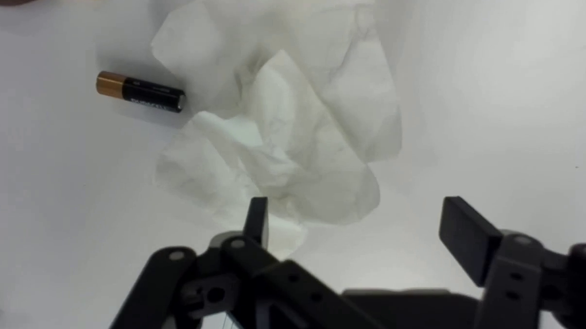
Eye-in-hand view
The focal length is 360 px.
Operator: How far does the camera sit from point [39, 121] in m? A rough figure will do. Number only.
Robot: 0.22
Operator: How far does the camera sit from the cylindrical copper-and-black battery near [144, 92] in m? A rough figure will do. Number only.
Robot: 0.20
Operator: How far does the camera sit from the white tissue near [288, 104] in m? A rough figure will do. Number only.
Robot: 0.18
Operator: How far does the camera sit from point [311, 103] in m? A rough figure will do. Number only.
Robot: 0.19
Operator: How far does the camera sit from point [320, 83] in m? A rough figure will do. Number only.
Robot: 0.20
